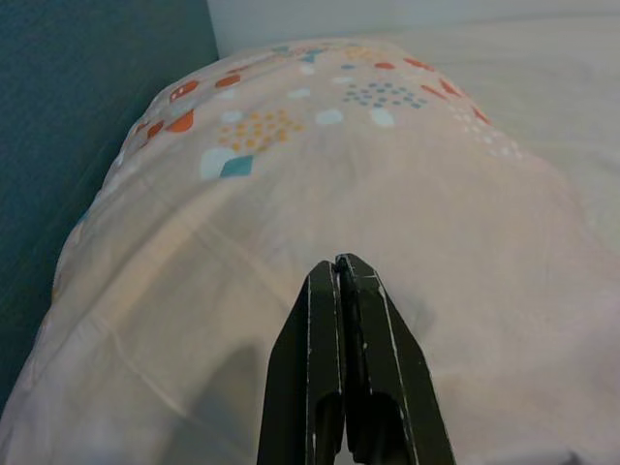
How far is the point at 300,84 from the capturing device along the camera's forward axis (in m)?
0.318

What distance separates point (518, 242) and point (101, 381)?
0.201 meters

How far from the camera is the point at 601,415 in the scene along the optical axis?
0.147 m

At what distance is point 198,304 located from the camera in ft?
0.586

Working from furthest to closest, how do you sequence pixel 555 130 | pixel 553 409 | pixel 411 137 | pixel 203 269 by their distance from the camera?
pixel 555 130 → pixel 411 137 → pixel 203 269 → pixel 553 409

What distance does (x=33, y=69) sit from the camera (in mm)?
269

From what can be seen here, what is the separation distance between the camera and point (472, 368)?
15.0cm

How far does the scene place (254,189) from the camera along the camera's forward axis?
0.221 metres

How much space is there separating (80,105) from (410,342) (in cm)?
34.2

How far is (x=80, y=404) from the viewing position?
0.162 meters

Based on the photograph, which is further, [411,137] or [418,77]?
[418,77]

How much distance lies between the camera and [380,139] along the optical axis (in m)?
0.247

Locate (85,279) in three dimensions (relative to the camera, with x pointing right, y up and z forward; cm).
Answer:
(-11.9, -2.5, 20.8)

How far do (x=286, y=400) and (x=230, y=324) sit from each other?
0.109 m

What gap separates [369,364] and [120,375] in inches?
5.40

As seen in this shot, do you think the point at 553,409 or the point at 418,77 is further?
the point at 418,77

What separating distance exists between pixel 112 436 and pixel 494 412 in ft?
0.472

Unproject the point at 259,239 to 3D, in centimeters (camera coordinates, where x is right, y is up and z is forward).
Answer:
(-2.6, -0.4, 19.5)

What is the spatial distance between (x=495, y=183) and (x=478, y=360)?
0.387 ft

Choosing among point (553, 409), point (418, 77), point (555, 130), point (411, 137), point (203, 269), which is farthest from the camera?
point (555, 130)

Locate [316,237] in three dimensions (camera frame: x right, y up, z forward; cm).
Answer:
(0.2, -0.3, 19.2)

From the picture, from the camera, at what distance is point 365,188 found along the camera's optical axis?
21.4 centimetres
